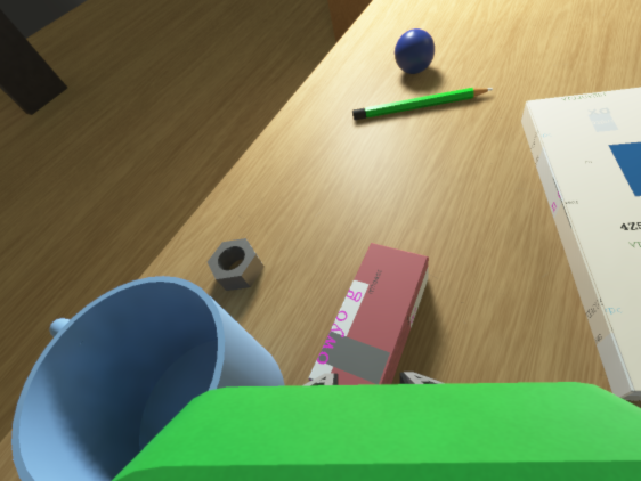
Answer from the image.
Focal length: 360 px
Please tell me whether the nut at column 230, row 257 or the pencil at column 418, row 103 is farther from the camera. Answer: pencil
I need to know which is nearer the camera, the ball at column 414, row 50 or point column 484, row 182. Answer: point column 484, row 182
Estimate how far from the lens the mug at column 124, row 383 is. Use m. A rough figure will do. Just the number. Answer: 0.21
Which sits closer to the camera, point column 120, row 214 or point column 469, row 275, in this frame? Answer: point column 469, row 275
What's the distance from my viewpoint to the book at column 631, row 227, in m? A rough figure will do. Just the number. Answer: 0.20
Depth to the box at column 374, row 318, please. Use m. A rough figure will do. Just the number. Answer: 0.20
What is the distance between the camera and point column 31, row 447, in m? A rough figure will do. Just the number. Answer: 0.15
